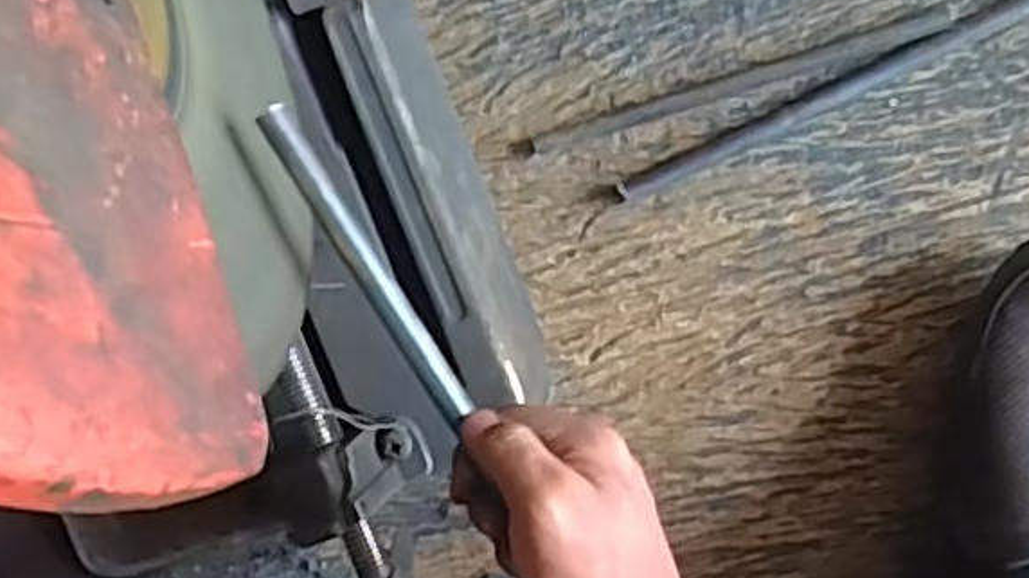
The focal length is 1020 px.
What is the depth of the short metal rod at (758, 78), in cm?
53.5
